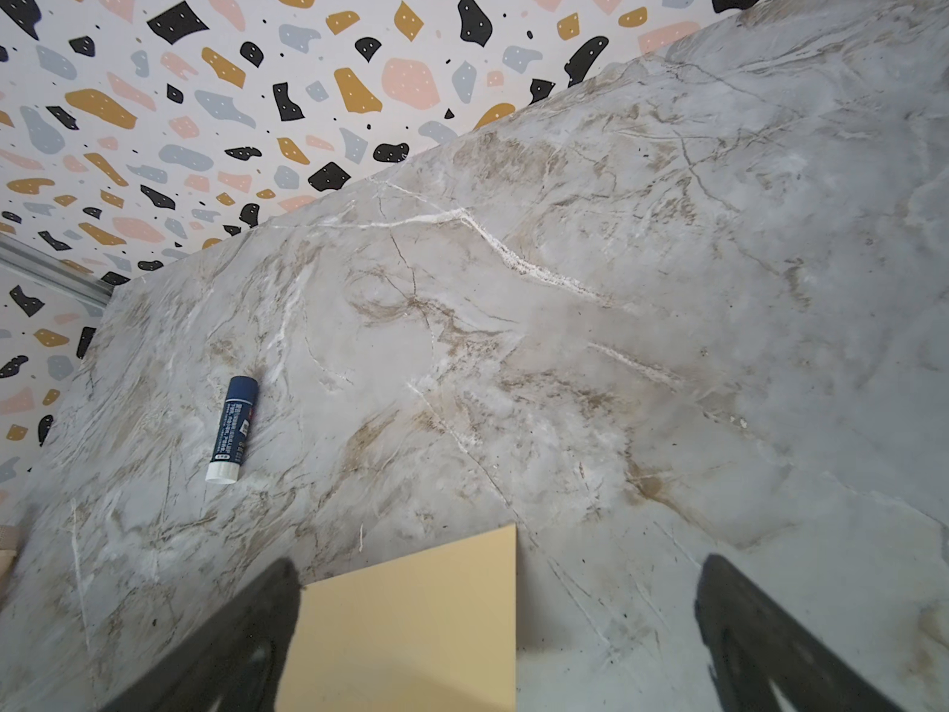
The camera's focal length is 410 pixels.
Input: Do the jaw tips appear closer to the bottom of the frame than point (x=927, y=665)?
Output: No.
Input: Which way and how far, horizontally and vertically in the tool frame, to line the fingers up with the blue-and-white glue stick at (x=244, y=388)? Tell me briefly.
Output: Shift 257 mm to the left and 138 mm down.
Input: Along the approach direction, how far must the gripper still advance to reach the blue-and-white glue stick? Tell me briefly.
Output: It's 296 mm.
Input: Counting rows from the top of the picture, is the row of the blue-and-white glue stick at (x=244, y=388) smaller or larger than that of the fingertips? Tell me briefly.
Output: The row number is smaller for the blue-and-white glue stick at (x=244, y=388).
